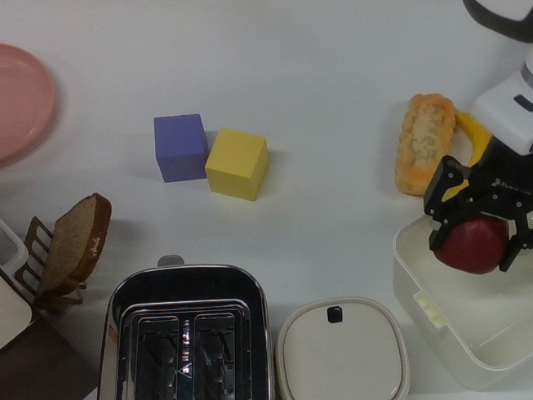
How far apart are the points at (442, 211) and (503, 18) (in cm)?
20.6
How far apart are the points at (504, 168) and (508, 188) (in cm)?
4.0
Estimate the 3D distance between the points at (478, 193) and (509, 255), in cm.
9.0
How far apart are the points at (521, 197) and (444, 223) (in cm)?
8.1
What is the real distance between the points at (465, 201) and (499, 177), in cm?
6.4
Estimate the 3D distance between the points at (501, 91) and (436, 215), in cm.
16.3
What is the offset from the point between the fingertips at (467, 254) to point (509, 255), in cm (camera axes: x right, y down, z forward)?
4.2, 0.1, -1.6
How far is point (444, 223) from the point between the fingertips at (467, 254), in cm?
6.1
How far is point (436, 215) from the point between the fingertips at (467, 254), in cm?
6.9
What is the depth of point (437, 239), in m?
0.763
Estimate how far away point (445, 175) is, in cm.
70.7
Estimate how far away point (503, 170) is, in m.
0.679
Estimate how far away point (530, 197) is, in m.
0.719
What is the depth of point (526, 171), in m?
0.670
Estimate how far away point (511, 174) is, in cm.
67.6
